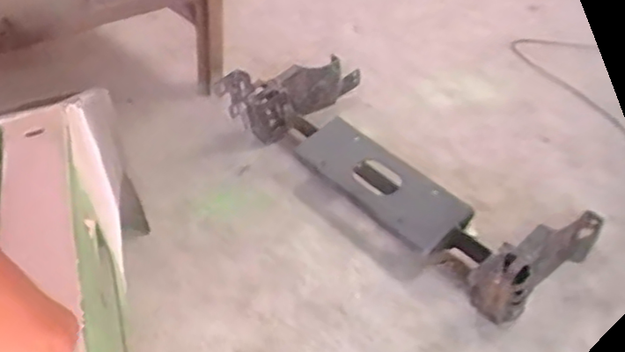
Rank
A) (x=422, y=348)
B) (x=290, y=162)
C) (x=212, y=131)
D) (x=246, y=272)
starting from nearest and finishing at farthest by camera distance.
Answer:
(x=422, y=348) < (x=246, y=272) < (x=290, y=162) < (x=212, y=131)

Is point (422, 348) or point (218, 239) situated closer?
point (422, 348)

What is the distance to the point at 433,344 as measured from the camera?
124.5 cm

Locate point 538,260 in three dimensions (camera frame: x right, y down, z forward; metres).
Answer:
(0.468, 0.176, 1.266)

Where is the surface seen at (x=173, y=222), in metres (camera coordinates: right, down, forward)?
(-0.332, 0.111, 1.466)

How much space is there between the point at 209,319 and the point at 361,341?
320 mm

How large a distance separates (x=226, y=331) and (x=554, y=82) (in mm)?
1349

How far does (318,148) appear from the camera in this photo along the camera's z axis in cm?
157.7

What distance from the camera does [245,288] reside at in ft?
4.420

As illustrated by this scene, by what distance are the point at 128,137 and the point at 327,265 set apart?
679 millimetres

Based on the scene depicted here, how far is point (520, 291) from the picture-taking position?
1194mm

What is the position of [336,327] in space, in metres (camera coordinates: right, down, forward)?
(0.050, 0.316, 1.272)

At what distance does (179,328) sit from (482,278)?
2.004ft

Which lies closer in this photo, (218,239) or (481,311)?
(481,311)

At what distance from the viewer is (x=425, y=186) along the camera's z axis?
4.736 ft

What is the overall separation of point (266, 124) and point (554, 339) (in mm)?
914

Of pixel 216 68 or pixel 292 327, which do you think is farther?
pixel 216 68

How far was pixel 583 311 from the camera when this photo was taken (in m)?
1.312

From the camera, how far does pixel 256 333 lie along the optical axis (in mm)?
1247

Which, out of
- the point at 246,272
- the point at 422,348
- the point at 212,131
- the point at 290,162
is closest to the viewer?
the point at 422,348

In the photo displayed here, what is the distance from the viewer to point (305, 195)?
1.560 metres

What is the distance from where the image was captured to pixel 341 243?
1440 millimetres

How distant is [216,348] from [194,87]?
0.990 m
